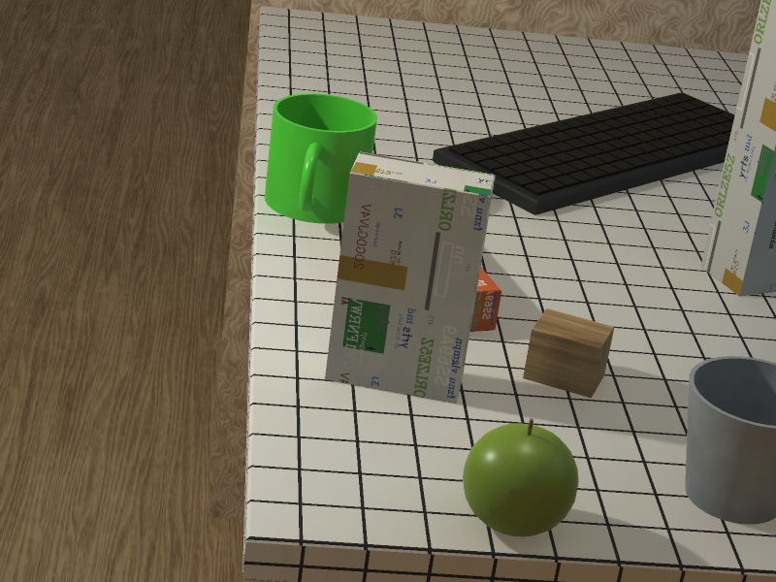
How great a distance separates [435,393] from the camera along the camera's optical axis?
3.779 feet

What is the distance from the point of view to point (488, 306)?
4.083ft

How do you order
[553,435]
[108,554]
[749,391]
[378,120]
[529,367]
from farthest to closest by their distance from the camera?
[108,554], [378,120], [529,367], [749,391], [553,435]

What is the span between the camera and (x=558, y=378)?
1186 millimetres

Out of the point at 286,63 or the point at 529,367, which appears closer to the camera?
the point at 529,367

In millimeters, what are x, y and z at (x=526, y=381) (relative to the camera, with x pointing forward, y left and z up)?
(1193, -97, -64)

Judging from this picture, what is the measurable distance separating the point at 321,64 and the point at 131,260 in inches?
45.89

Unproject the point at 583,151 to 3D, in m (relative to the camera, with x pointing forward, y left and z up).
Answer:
(1.565, -0.181, 0.129)

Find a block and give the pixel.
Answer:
(568, 352)

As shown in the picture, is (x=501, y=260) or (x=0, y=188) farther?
(x=0, y=188)

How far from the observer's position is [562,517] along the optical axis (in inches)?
39.53

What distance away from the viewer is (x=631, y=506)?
1.065 meters

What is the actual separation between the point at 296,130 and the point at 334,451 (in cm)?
36.5

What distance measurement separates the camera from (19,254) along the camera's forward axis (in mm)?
2803

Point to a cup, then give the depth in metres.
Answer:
(729, 442), 1.031 metres

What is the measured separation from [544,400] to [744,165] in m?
0.297

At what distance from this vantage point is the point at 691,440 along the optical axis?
1.063 meters

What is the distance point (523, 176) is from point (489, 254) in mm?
140

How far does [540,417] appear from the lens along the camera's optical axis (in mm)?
1151
